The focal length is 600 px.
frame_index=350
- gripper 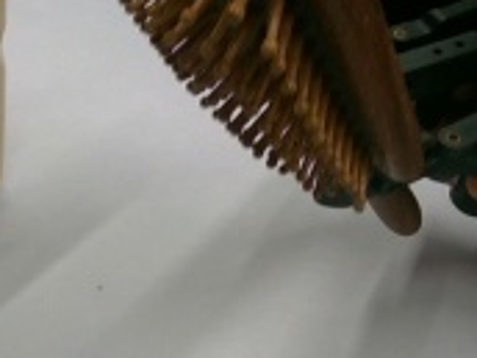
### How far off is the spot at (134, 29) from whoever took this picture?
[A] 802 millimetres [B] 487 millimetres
B

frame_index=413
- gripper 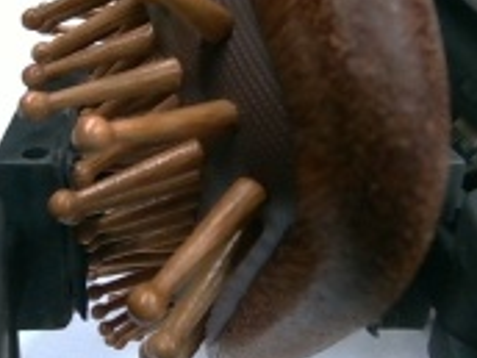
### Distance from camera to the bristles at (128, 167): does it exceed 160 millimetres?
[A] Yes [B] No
B

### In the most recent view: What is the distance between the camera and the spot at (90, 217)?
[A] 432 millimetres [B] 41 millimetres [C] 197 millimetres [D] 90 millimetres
D

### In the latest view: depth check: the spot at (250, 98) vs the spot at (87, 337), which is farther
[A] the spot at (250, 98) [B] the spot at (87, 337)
B

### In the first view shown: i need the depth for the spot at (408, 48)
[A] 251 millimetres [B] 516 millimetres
A

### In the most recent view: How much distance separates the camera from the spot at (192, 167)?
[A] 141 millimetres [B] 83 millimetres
B

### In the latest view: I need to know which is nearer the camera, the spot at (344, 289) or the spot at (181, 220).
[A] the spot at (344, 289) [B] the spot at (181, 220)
A

